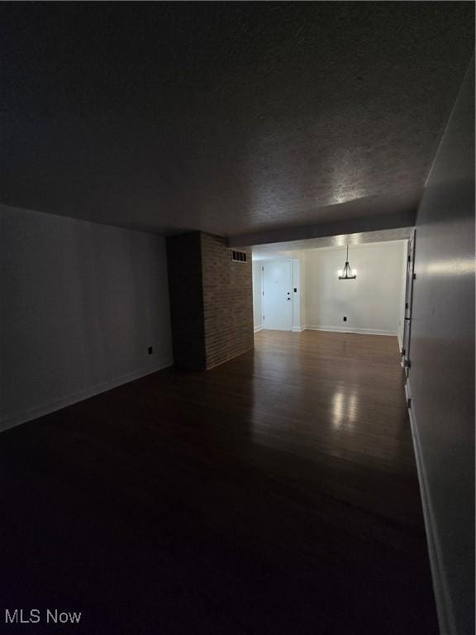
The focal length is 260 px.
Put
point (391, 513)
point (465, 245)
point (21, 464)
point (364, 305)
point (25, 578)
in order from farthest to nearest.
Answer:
point (364, 305)
point (21, 464)
point (391, 513)
point (25, 578)
point (465, 245)

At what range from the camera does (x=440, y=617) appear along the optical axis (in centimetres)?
108

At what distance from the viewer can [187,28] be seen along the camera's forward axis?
0.90 metres

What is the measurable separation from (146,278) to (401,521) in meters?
4.14

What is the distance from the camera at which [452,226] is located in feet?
4.19

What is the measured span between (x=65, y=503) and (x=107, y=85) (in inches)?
96.8

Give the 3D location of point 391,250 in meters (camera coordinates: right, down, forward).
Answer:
(3.78, -1.64, 6.36)

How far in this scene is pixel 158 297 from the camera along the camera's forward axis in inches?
177

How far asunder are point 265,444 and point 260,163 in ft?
7.64

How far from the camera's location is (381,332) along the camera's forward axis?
6.70 m

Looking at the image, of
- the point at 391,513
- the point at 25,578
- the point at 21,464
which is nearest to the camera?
the point at 25,578

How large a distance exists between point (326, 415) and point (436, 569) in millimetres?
1595

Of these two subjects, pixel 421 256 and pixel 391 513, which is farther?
pixel 421 256

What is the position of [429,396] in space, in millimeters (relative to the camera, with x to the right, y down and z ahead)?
(1287, 531, 1733)

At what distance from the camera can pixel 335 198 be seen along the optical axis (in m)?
2.76

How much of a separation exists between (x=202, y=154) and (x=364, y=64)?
40.4 inches

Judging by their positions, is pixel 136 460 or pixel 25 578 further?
pixel 136 460

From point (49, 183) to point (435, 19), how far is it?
8.54 feet

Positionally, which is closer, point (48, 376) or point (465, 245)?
point (465, 245)

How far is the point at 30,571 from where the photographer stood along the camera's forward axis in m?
1.34

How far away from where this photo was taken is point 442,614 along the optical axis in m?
1.08

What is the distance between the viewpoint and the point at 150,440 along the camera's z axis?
2457 mm

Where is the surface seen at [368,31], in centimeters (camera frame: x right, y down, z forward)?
(47, -102, 92)
